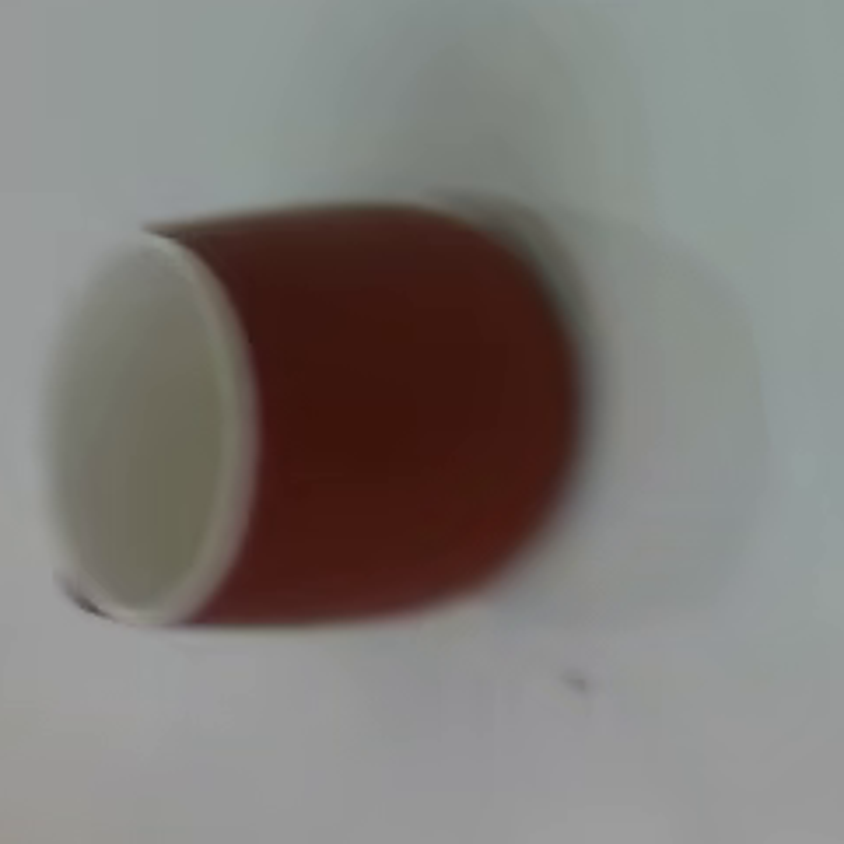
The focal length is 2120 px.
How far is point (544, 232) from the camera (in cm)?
47.4
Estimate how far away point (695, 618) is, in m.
0.439
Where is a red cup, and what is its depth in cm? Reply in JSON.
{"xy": [309, 404], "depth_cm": 40.7}
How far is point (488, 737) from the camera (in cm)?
48.5
